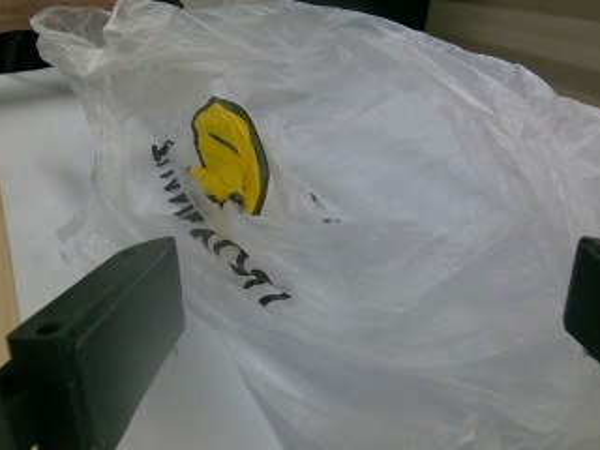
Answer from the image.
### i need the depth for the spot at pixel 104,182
Roughly 291 millimetres.

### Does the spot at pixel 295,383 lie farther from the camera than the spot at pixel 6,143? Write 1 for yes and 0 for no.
0

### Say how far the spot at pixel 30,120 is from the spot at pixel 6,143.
Roughly 52 millimetres.

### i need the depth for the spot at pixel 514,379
Roughly 159 millimetres.

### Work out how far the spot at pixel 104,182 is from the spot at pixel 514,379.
Roughly 273 millimetres.

